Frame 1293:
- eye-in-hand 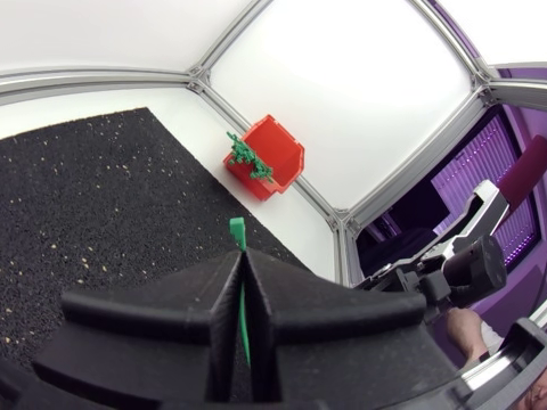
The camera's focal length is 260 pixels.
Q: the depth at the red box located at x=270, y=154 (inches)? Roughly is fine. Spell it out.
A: Twenty-eight inches.
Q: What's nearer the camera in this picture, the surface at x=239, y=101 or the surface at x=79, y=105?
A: The surface at x=79, y=105.
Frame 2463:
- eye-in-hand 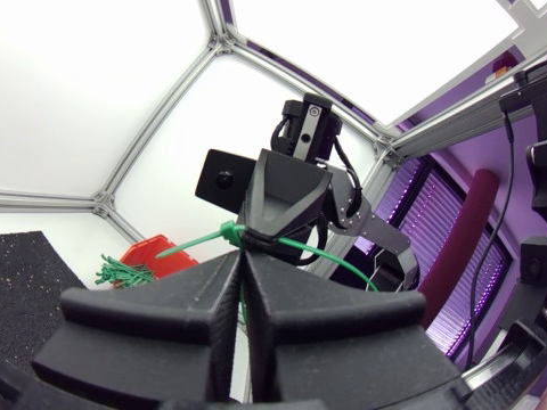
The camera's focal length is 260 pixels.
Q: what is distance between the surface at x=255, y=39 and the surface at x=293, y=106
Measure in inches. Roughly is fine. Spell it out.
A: Twenty-six inches.
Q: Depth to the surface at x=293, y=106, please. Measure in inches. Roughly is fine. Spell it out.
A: Nine inches.
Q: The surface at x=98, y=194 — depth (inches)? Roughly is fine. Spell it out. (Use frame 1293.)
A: Ten inches.
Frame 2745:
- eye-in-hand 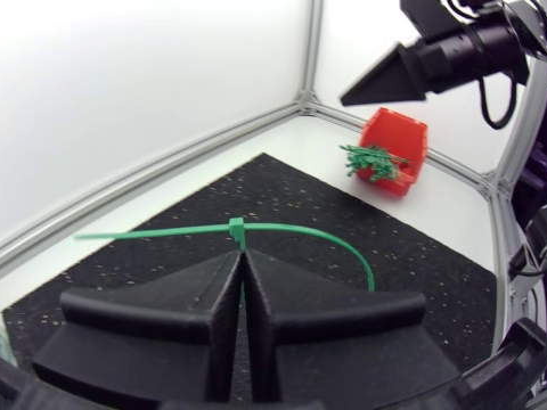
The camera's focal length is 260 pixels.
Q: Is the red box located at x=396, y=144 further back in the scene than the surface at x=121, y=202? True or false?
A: True.
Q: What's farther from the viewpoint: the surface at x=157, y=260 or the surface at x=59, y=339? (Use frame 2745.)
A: The surface at x=157, y=260.
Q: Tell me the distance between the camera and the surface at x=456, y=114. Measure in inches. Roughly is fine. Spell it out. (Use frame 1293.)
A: Twenty-six inches.
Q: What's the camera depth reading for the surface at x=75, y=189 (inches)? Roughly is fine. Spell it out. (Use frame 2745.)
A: Fourteen inches.
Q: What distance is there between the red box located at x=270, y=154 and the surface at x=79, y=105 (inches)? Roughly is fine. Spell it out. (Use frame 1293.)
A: Twenty inches.
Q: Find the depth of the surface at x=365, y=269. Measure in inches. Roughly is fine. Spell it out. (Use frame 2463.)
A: Seventy-one inches.
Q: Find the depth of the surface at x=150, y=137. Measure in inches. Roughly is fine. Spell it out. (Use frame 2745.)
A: Eighteen inches.
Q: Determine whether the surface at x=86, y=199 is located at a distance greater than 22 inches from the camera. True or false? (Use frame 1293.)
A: False.
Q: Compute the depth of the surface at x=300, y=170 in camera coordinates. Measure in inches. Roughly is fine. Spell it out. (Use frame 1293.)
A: Twenty-two inches.
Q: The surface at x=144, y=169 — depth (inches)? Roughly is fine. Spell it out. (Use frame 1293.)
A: Fourteen inches.
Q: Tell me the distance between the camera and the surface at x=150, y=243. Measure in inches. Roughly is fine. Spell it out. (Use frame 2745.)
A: Fourteen inches.
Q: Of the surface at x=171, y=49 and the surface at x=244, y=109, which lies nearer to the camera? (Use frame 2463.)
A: The surface at x=171, y=49.
